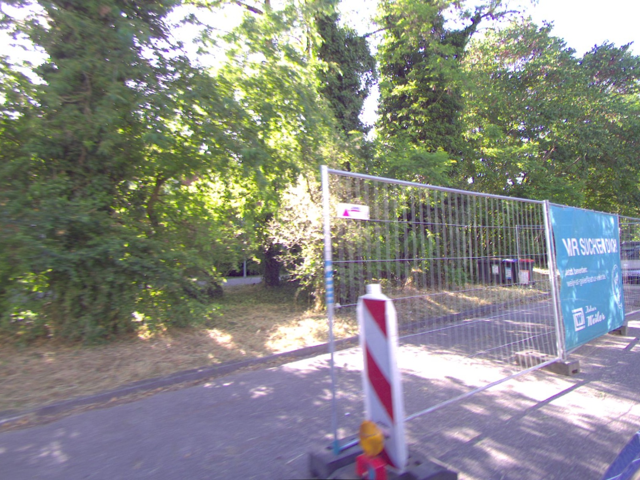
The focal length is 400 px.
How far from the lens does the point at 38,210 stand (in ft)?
17.8

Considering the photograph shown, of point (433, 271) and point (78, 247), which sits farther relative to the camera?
point (433, 271)

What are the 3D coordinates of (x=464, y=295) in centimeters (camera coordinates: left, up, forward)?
(-377, -137, 1026)

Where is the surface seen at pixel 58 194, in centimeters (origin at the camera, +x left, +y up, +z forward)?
(370, 62, 572)

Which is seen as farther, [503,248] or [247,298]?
[503,248]

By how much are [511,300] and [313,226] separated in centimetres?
574

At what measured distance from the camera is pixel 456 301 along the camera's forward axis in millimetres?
9414

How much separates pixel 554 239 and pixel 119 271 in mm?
5703

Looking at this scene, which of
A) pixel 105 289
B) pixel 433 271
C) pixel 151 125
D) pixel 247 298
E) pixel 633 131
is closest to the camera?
pixel 151 125

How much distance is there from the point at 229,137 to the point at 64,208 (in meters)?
2.28

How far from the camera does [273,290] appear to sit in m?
12.1

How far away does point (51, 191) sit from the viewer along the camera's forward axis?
5.61 metres

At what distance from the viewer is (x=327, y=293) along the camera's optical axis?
8326 millimetres

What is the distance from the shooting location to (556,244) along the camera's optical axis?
15.7 ft

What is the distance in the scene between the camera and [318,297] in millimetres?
8231

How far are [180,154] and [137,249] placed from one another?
1.63 meters

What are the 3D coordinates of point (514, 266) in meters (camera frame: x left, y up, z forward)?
(-6.49, -0.84, 13.08)

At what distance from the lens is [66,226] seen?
5087 mm

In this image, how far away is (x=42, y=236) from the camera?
5.43 m

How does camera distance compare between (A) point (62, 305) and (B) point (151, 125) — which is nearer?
(B) point (151, 125)

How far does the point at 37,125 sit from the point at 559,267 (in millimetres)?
7223

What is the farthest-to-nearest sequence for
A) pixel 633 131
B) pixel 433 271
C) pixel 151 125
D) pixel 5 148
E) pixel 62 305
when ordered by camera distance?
pixel 633 131
pixel 433 271
pixel 5 148
pixel 62 305
pixel 151 125

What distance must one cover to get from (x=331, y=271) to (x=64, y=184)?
4984mm
